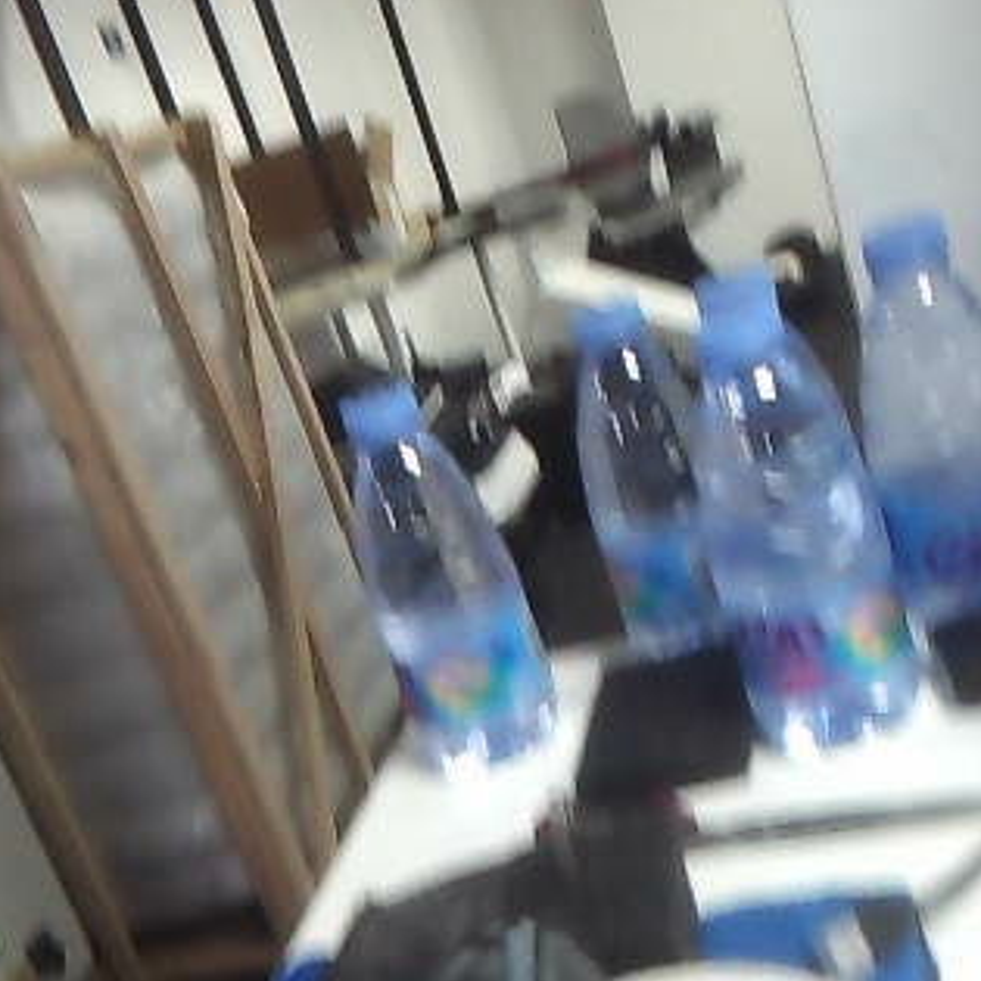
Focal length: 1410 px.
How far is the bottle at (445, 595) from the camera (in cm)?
62.6
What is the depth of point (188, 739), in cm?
221.6
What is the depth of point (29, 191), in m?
2.007
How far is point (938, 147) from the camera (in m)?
0.631
